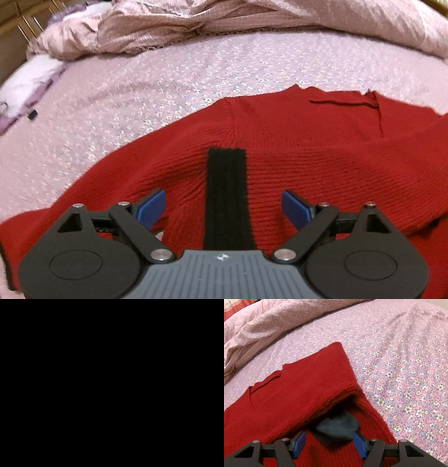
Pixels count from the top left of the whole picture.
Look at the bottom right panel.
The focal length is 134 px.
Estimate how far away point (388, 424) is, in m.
0.16
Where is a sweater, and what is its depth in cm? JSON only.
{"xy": [294, 394], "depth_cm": 22.3}
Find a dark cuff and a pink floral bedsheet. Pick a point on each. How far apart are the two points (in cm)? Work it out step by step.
Dark cuff: at (337, 429), depth ≈ 16.5 cm
Pink floral bedsheet: at (416, 371), depth ≈ 18.7 cm
Offset across the image ≈ 16.2 cm
Depth offset = 18.7 - 16.5 = 2.2 cm
Distance = √(offset across the image² + depth offset²) = √(16.2² + 2.2²) = 16.3 cm
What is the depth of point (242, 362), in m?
0.56
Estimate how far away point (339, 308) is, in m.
0.53
